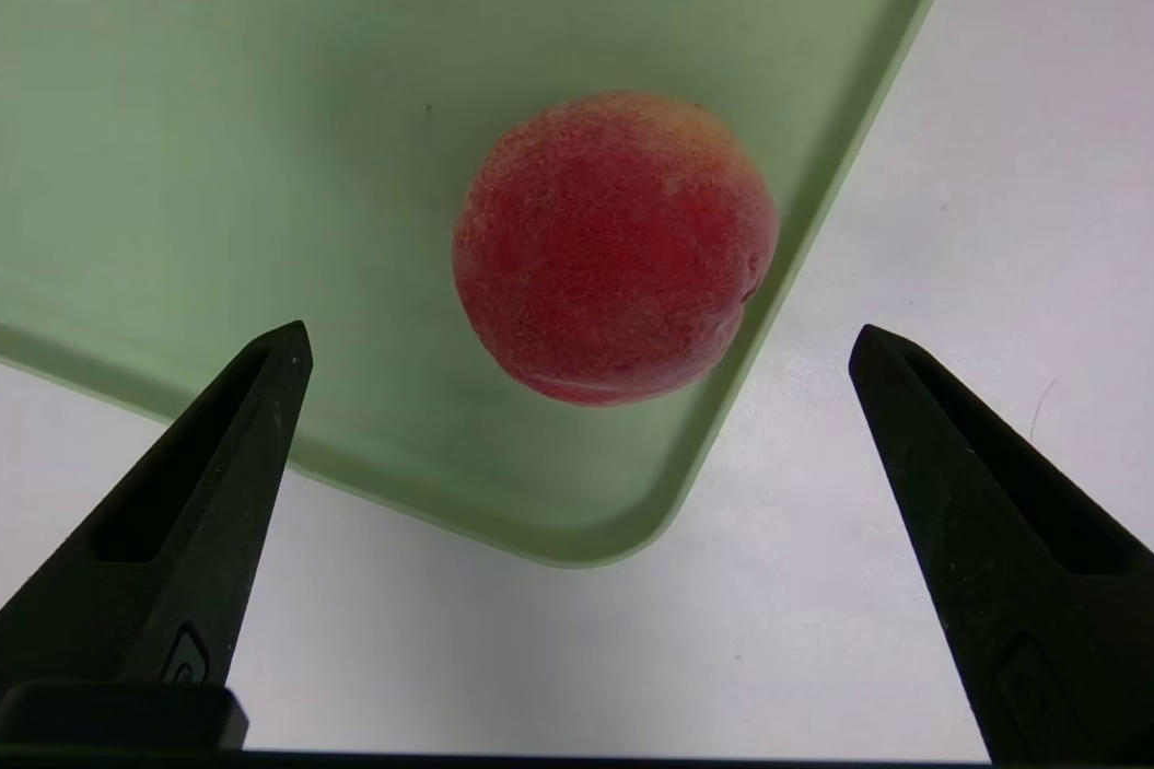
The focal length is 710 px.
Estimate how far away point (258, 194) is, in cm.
20.7
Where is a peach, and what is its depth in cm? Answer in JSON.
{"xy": [613, 244], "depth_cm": 13.2}
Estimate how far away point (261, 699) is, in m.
0.271
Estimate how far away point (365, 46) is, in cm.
19.1
